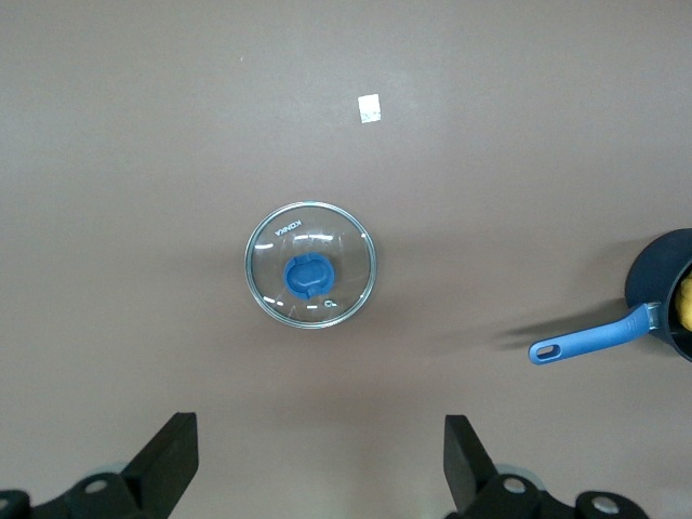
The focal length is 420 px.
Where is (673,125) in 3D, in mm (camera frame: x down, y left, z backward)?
(-175, -409, -524)

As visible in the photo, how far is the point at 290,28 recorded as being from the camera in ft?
1.60

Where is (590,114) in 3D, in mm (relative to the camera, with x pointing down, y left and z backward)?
(-188, -302, -519)

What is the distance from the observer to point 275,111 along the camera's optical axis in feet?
1.67

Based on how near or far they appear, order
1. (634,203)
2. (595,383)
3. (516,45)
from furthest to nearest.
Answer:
(595,383)
(634,203)
(516,45)

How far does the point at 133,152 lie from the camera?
0.52 metres

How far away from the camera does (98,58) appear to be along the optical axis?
0.49 meters

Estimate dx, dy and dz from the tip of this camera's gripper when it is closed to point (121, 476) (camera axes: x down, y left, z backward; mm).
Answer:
(-5, 51, 52)

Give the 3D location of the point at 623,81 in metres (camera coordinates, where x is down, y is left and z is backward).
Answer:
(-0.225, -0.337, -0.511)

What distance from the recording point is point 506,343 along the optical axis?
58.8 centimetres

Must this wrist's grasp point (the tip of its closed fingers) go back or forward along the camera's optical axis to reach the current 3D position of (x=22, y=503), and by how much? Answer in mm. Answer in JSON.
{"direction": "back", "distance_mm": 67}

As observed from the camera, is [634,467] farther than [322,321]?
Yes

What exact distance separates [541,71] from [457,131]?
0.12m

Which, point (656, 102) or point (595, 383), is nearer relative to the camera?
point (656, 102)

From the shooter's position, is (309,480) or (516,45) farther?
(309,480)

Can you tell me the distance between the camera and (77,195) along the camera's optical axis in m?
0.53

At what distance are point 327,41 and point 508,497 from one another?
1.672ft

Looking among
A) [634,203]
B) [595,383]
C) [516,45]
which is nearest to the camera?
[516,45]

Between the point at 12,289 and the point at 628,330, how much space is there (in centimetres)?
78.1

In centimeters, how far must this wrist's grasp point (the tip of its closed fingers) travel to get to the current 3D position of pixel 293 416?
47.5

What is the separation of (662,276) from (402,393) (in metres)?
0.36

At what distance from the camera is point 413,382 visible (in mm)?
598

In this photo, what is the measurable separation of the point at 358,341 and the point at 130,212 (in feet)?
1.13

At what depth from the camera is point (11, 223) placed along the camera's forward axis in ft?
1.75

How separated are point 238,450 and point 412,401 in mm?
267

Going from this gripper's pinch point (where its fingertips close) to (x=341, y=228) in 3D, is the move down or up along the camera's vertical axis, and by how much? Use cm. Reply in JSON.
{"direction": "up", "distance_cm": 10.8}

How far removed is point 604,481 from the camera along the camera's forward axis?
0.65 m
